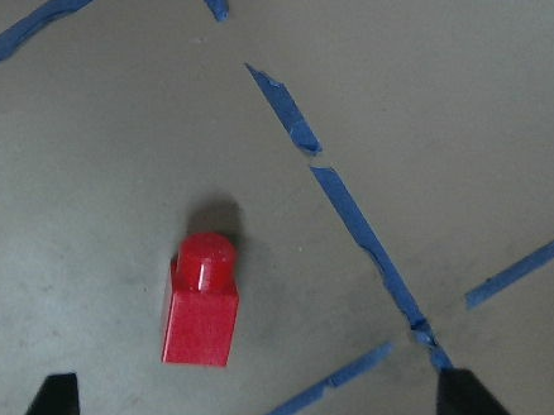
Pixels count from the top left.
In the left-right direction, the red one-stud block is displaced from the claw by 0.7 inches to the left.
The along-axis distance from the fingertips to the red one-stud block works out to 3.9 inches.
